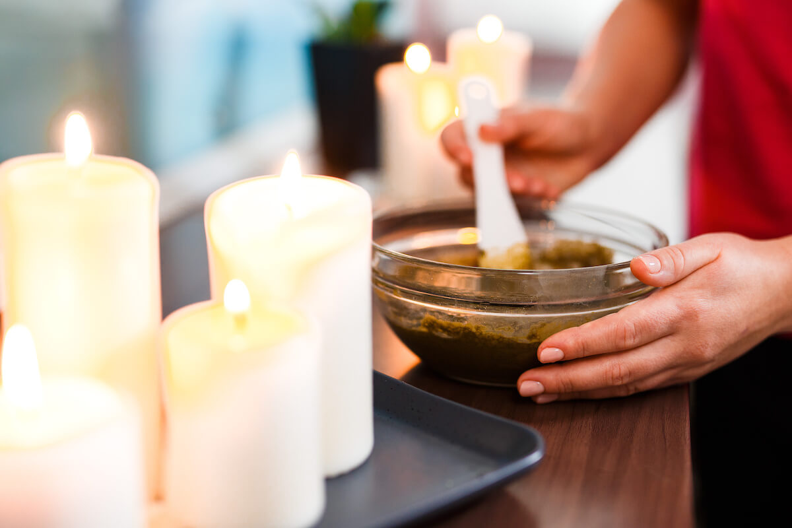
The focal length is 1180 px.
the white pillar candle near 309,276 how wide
approx. 8.2cm
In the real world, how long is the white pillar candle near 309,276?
approx. 15.2cm
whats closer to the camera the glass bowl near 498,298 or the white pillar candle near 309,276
the white pillar candle
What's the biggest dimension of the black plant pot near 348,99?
approx. 13.5cm
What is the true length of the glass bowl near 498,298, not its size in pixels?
approx. 18.4cm
